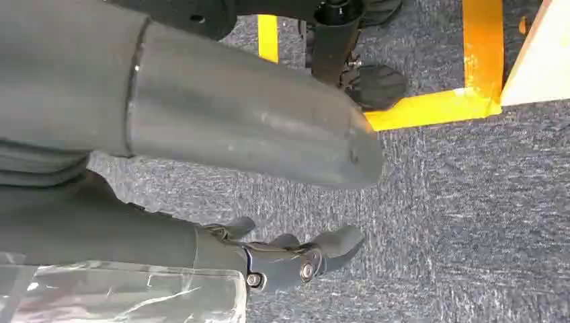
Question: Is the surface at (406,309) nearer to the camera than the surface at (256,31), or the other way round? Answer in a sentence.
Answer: Of the surface at (256,31) and the surface at (406,309), the lower depth value goes to the surface at (406,309).

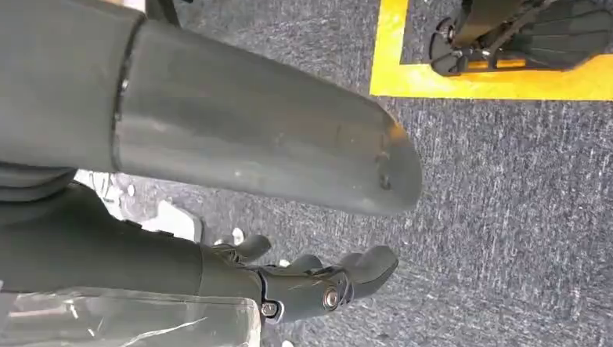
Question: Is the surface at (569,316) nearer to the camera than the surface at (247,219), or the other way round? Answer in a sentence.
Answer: Of the surface at (247,219) and the surface at (569,316), the lower depth value goes to the surface at (569,316).

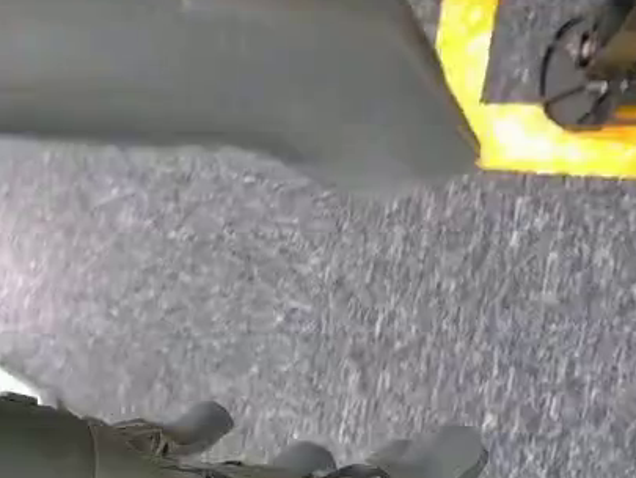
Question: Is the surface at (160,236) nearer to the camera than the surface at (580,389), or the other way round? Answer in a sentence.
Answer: Of the surface at (580,389) and the surface at (160,236), the lower depth value goes to the surface at (580,389).

